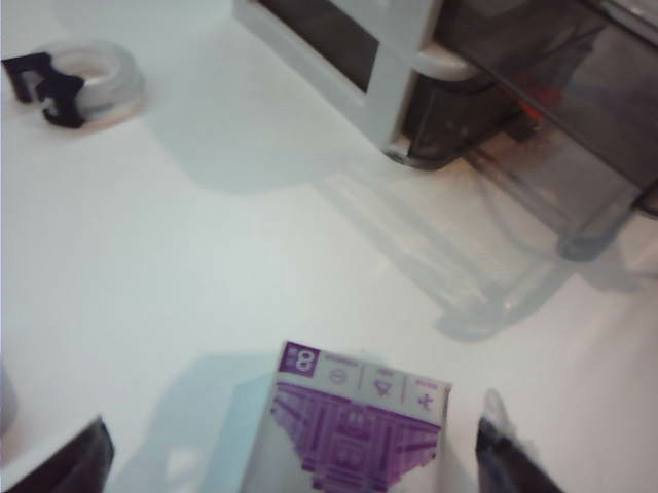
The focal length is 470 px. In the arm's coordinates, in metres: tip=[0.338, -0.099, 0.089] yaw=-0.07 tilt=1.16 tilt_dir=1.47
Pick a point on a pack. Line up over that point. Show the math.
Pack: pixel (361, 420)
Spot straight below the gripper: (291, 471)
Gap right in the image: about 0.019 m
Gap up in the image: about 0.013 m
Image right, in the arm's axes = (cos(yaw), sin(yaw)) = (cos(-0.07), sin(-0.07)) = (0.998, -0.070)
Image up, in the arm's axes = (-sin(yaw), cos(yaw)) = (0.070, 0.998)
Move = gap right * image right + gap up * image up = 0.019 * (0.998, -0.070) + 0.013 * (0.070, 0.998) = (0.020, 0.012) m
New position = tip + move = (0.338, -0.099) + (0.020, 0.012) = (0.358, -0.087) m
Length of the move = sqrt(0.020^2 + 0.012^2) = 0.023 m
Lined up before moving (within 0.02 m)? 0.023 >= 0.02, so no
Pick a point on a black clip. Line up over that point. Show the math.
Black clip: pixel (64, 96)
Spot straight below the gripper: (291, 471)
Gap right in the image: about -0.115 m
Gap up in the image: about 0.153 m
Image right, in the arm's axes = (cos(yaw), sin(yaw)) = (cos(-0.07), sin(-0.07)) = (0.998, -0.070)
Image up, in the arm's axes = (-sin(yaw), cos(yaw)) = (0.070, 0.998)
Move = gap right * image right + gap up * image up = -0.115 * (0.998, -0.070) + 0.153 * (0.070, 0.998) = (-0.104, 0.161) m
New position = tip + move = (0.338, -0.099) + (-0.104, 0.161) = (0.234, 0.062) m
Length of the move = sqrt((-0.104)^2 + 0.161^2) = 0.192 m
Lined up before moving (within 0.02 m)? 0.192 >= 0.02, so no
